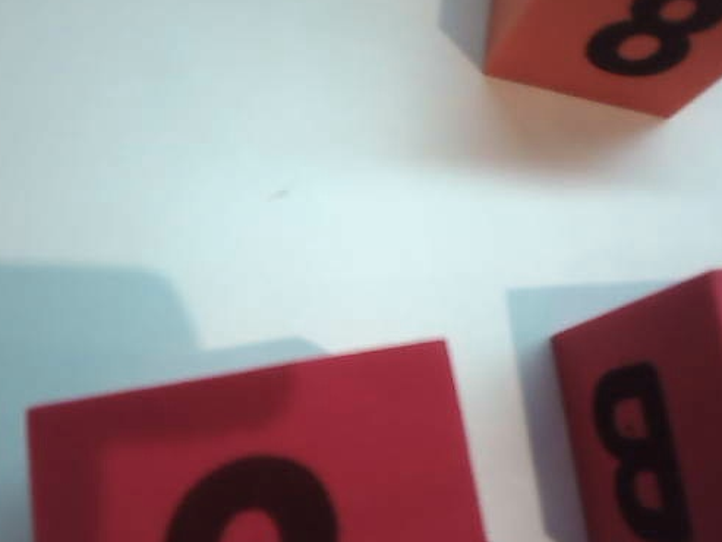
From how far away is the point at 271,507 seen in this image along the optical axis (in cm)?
7.5

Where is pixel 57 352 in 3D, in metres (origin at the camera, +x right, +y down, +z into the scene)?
(-0.057, 0.015, 0.126)

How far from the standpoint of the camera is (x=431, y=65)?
16.0cm

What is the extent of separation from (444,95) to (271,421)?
4.09 inches

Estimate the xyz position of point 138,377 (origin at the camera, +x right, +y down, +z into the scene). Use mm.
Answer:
(-43, 20, 127)

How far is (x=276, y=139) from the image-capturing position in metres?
0.147

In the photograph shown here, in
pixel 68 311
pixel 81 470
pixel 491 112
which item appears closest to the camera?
pixel 81 470

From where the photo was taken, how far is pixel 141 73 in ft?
0.477

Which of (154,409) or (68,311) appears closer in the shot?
(154,409)

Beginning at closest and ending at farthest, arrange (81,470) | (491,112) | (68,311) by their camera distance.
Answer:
1. (81,470)
2. (68,311)
3. (491,112)

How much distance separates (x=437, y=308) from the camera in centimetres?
14.3

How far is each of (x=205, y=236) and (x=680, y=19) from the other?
105 millimetres

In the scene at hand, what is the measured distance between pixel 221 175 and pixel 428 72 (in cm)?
5.5

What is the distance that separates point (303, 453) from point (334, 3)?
0.386 ft

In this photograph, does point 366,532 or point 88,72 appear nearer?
point 366,532

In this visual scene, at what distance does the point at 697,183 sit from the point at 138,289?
13.3cm

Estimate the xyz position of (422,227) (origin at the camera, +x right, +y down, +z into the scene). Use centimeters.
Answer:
(1.4, -1.0, 14.8)

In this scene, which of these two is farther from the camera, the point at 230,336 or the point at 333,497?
the point at 230,336

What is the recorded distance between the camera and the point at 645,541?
0.116 metres

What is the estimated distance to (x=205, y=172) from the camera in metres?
0.142

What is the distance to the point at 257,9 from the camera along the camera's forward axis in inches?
6.10

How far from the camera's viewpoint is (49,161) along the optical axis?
136 millimetres
